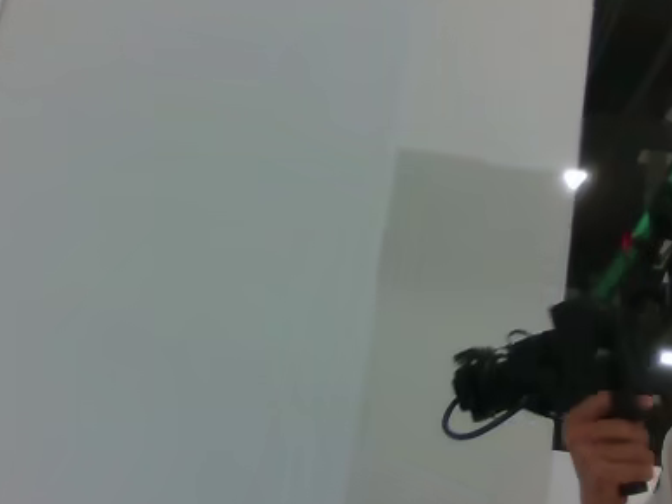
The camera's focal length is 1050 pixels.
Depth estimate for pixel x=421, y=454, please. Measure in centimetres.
Around 175.2 cm
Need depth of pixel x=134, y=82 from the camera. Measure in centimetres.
Around 96.3 cm
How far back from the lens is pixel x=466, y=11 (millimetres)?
Around 2084 mm
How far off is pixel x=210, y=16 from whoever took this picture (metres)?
Around 1.004 m
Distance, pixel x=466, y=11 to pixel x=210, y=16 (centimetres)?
Around 116.4 cm
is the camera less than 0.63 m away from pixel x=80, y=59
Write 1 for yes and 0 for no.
0
